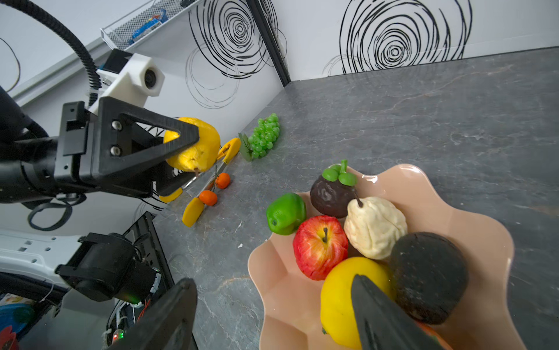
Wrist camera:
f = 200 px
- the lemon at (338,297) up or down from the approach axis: down
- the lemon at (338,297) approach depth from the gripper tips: 0.058 meters
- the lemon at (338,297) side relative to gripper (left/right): right
